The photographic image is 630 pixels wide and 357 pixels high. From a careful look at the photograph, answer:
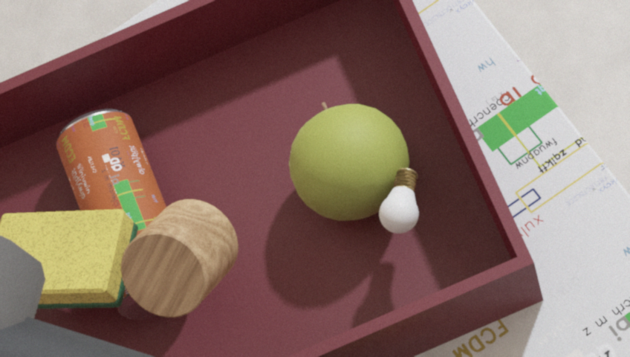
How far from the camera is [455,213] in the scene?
1509mm

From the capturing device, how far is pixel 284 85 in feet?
5.124

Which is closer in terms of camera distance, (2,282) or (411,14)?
(2,282)

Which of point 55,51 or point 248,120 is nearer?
point 248,120

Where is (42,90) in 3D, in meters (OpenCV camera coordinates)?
(-0.179, -0.058, 1.531)

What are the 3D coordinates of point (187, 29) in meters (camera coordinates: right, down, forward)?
(-0.084, -0.098, 1.533)

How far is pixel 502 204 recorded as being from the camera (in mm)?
1429

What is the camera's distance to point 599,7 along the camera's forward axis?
2526mm

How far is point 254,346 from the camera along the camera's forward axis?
4.919 ft

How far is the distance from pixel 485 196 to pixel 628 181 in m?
0.995

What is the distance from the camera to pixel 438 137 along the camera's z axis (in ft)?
5.019

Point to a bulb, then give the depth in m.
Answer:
[400,203], 1.444 m

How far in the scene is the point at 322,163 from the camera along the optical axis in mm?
1458

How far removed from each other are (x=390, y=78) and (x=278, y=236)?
0.131 meters

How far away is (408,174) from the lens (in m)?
1.462

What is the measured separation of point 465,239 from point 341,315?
9.4cm

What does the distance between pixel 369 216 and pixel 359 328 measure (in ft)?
0.338
